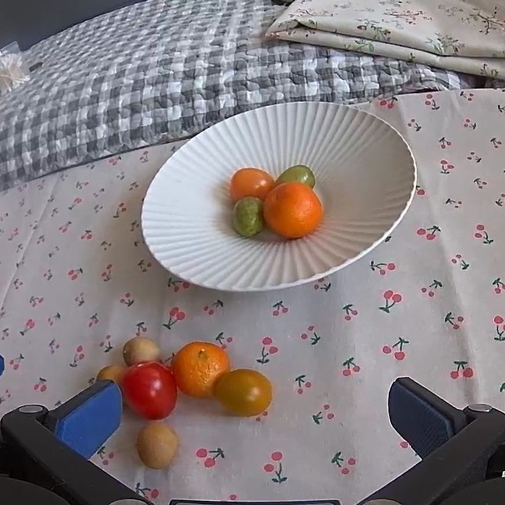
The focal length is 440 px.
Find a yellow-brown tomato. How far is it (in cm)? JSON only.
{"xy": [244, 392], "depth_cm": 24.8}
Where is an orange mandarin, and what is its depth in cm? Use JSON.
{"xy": [201, 367], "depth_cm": 26.0}
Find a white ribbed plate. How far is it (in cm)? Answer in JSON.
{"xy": [198, 249], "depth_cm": 32.1}
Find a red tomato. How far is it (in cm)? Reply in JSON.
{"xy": [148, 389], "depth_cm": 25.7}
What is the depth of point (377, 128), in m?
0.339
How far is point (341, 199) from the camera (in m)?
0.335
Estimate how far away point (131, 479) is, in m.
0.250
